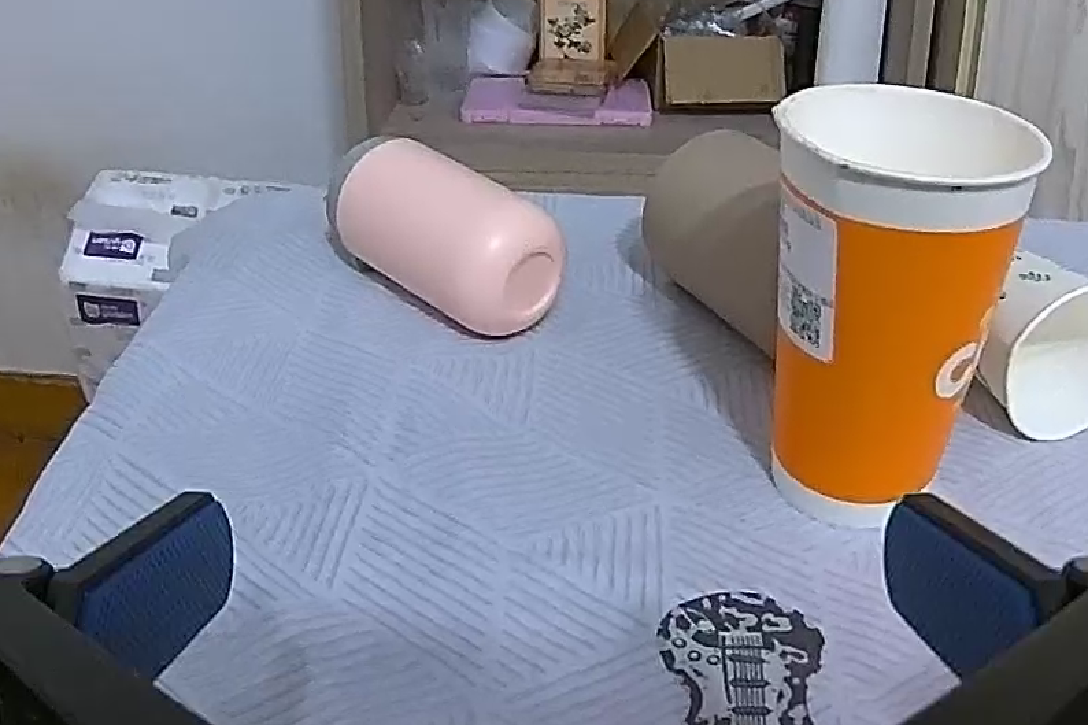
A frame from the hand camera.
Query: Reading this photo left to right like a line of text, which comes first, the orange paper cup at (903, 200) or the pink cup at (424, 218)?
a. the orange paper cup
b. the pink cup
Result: b
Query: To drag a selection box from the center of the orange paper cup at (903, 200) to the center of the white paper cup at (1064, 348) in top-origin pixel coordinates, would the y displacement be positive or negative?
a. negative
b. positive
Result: b
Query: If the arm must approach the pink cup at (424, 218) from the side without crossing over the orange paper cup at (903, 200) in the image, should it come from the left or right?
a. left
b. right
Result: a
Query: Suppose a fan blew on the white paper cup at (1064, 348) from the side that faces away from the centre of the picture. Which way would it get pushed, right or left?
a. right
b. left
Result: b
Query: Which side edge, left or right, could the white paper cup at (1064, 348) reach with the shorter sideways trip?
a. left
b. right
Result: b
